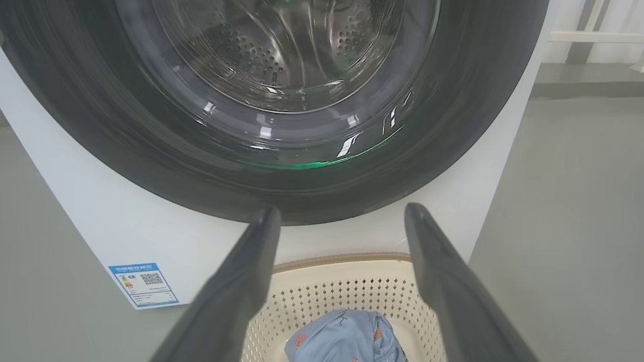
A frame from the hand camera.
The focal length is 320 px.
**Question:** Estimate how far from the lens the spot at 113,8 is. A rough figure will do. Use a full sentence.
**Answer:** In camera coordinates, the spot at 113,8 has a depth of 30 cm.

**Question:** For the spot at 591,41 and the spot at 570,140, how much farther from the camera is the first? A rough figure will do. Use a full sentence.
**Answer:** The spot at 591,41 sits deeper in the scene than the spot at 570,140, by 30 cm.

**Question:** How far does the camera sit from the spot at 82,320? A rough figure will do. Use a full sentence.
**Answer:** Looking through the camera, the spot at 82,320 is about 57 cm away.

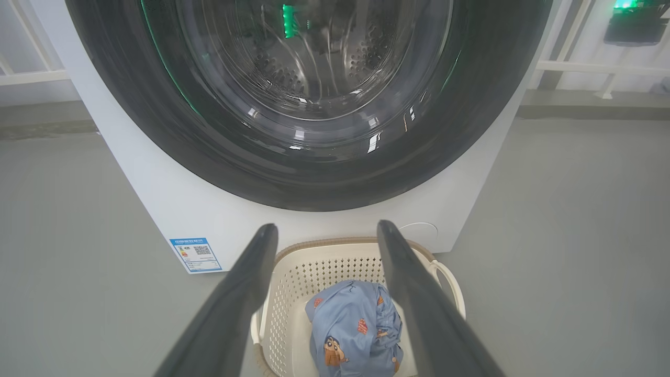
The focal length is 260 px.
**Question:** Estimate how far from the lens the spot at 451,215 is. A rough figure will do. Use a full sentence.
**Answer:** In camera coordinates, the spot at 451,215 has a depth of 51 cm.

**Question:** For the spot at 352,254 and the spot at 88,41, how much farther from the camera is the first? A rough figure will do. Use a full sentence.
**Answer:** The spot at 352,254 sits deeper in the scene than the spot at 88,41, by 25 cm.

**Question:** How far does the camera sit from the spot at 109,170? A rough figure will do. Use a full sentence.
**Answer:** Looking through the camera, the spot at 109,170 is about 88 cm away.

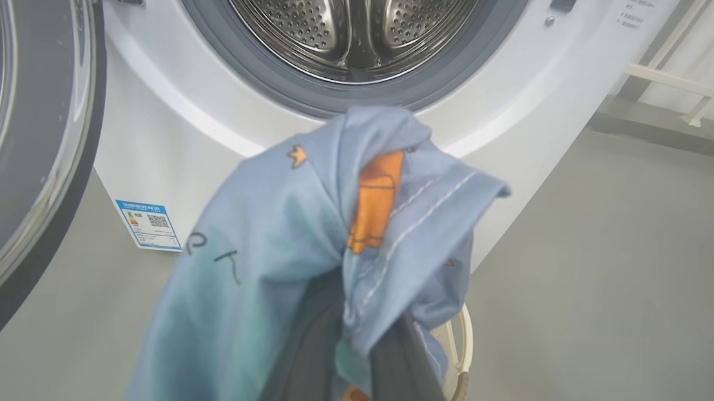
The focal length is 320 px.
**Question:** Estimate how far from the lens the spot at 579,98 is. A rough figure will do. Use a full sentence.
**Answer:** In camera coordinates, the spot at 579,98 has a depth of 34 cm.

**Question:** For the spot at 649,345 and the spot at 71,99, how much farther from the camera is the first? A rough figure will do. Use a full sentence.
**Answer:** The spot at 649,345 sits deeper in the scene than the spot at 71,99, by 40 cm.

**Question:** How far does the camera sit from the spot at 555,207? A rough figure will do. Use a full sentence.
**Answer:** Looking through the camera, the spot at 555,207 is about 83 cm away.

